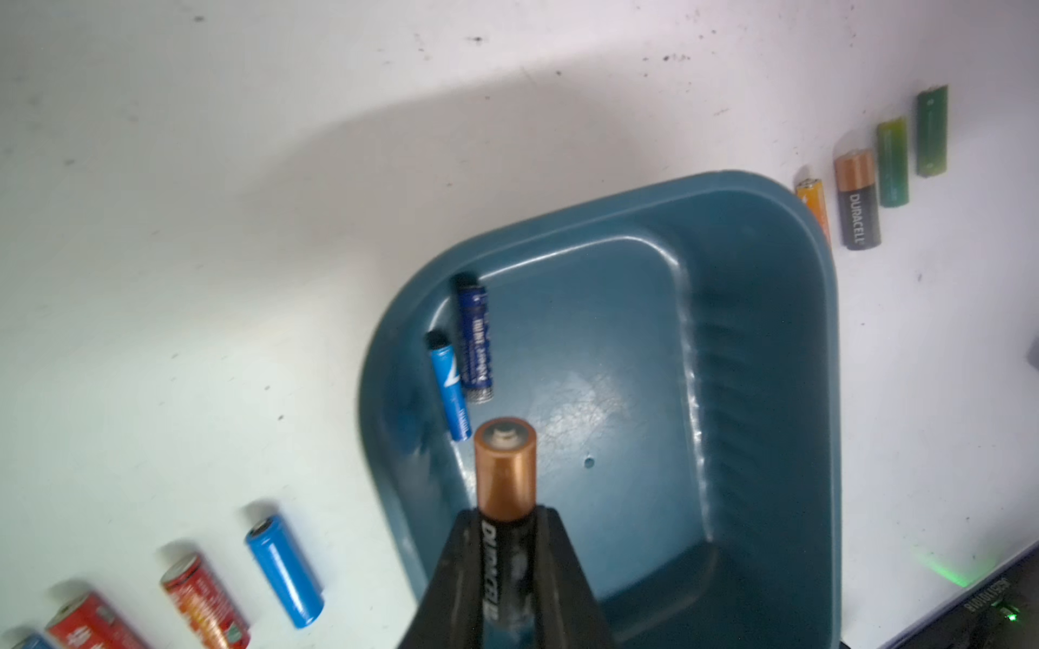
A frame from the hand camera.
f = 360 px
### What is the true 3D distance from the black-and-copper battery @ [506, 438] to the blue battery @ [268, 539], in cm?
Roughly 14.1 centimetres.

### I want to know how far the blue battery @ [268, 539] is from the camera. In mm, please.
Roughly 154 millimetres.

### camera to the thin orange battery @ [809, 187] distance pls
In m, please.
Roughly 0.186 metres.

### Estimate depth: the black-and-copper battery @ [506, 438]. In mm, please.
Roughly 81 millimetres.

